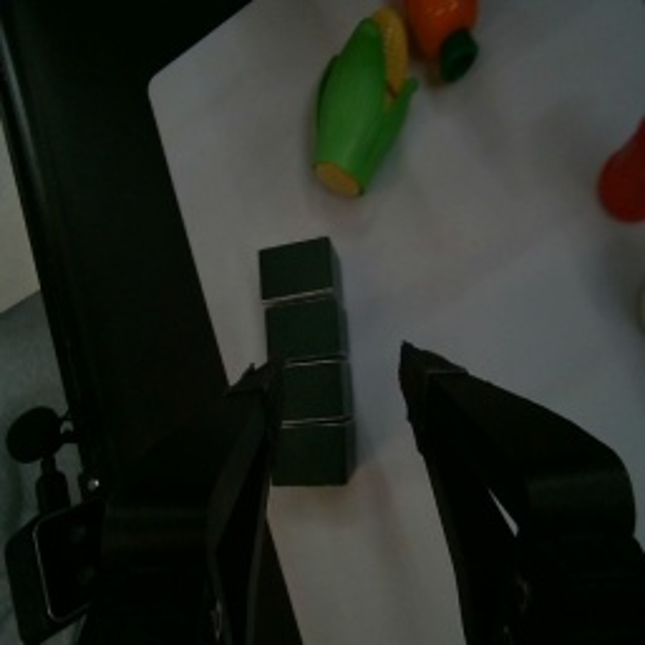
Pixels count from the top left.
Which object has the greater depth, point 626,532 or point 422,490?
Point 422,490

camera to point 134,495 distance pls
7.3 cm

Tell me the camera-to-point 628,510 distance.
7.0 cm

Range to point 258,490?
11.5 cm

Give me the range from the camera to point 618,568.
6.8 cm

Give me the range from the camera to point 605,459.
7.4 cm

